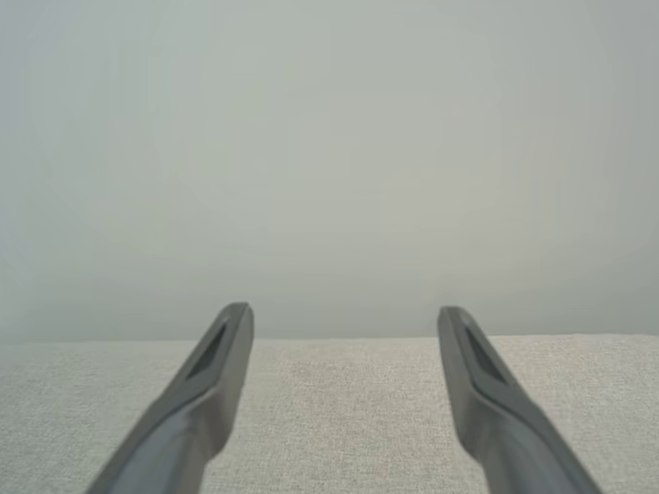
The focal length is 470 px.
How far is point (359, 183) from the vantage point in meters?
0.593

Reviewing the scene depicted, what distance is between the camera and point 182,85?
23.06 inches

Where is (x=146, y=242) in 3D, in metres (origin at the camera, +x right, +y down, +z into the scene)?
(-0.272, -0.006, 0.694)

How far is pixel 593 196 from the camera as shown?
543 mm

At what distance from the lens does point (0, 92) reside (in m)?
0.640

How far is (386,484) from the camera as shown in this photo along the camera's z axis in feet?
0.943

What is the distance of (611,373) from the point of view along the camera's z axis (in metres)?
0.384

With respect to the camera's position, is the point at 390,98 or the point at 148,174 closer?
the point at 390,98

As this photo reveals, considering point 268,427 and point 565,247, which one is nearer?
point 268,427

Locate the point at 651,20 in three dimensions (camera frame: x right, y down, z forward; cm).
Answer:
(31.8, -22.4, 46.4)

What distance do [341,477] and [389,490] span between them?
32 millimetres

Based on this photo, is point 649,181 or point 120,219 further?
point 120,219

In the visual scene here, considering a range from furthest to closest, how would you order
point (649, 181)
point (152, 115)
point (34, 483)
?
1. point (152, 115)
2. point (649, 181)
3. point (34, 483)

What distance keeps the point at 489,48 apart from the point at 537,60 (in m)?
0.051

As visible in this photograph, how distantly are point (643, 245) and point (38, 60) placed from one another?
791mm

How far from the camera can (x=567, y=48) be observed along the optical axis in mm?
489

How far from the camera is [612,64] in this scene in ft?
1.596

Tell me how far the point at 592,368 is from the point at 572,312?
236mm

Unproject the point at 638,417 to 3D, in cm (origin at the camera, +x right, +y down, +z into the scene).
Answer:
(22.6, 12.5, 33.1)

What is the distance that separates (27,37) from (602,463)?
2.489ft

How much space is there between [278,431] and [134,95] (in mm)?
473

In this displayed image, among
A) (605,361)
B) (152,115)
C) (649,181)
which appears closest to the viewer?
(605,361)

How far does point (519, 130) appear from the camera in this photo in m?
0.530
